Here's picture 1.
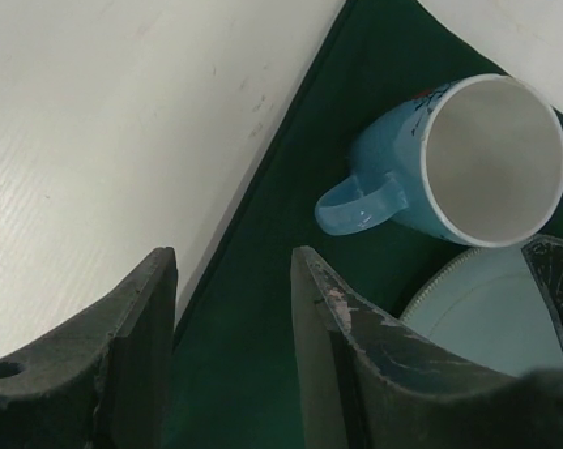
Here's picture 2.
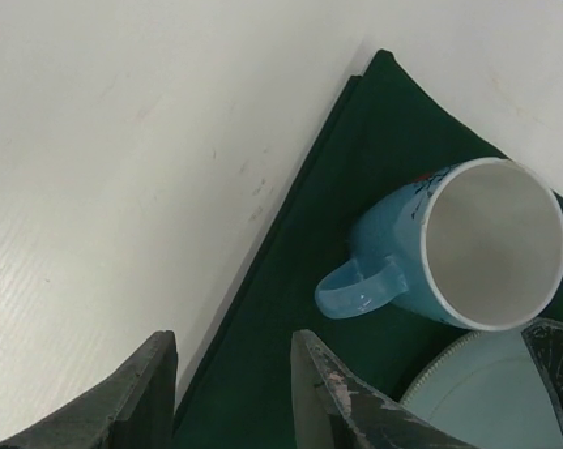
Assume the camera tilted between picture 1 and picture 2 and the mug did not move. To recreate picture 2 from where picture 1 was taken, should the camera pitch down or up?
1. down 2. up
2.
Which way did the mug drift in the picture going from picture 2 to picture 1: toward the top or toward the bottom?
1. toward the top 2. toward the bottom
1.
